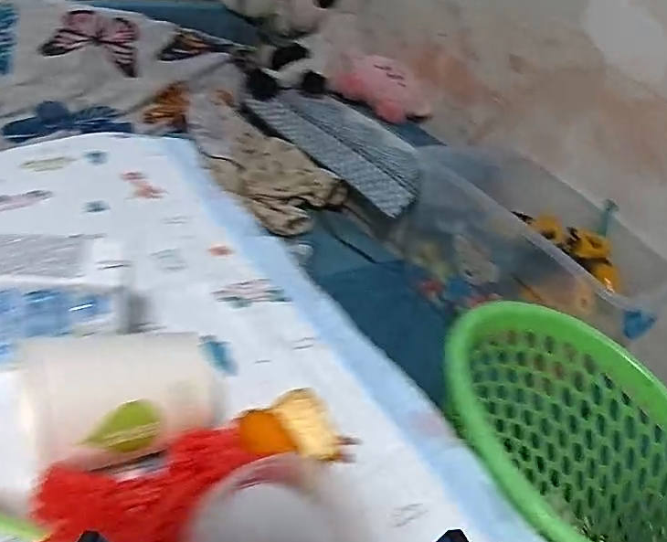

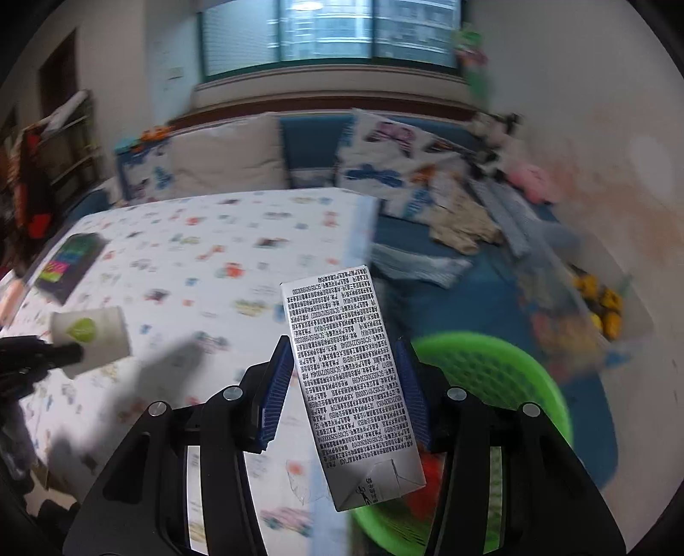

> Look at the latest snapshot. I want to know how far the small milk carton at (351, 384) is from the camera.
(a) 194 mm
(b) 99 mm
(b) 99 mm
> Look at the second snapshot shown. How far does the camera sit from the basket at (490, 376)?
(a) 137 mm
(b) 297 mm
(b) 297 mm
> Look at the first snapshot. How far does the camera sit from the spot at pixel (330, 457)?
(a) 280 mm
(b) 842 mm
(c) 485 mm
(a) 280 mm
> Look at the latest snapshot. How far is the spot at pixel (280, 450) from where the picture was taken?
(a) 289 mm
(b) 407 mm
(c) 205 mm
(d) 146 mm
(c) 205 mm
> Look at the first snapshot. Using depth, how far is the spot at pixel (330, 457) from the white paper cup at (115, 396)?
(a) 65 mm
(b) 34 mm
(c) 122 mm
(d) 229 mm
(c) 122 mm
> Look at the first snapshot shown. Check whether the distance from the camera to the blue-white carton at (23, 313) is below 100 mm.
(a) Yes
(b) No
(b) No
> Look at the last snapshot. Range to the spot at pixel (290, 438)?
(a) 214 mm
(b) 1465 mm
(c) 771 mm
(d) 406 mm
(a) 214 mm
